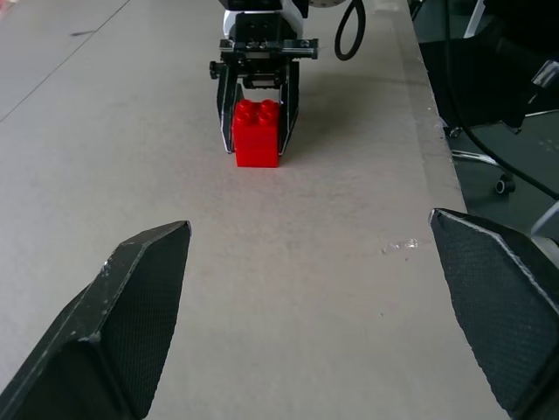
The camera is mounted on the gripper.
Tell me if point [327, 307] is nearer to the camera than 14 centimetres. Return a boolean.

False

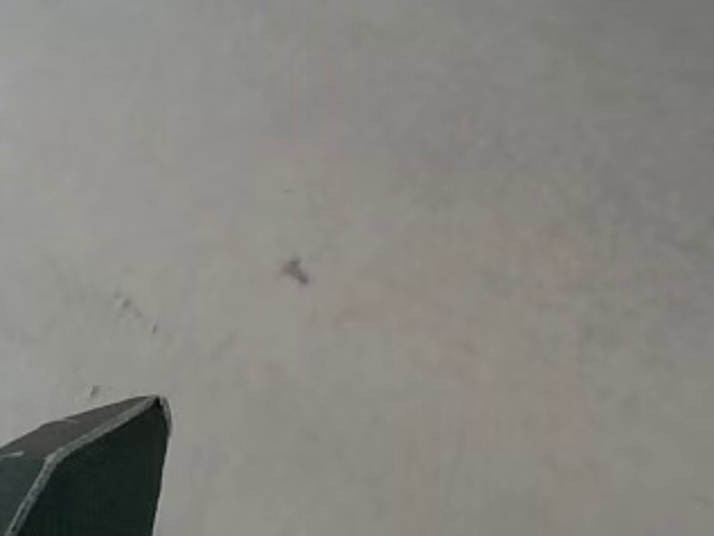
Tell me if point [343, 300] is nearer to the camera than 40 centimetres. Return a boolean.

True

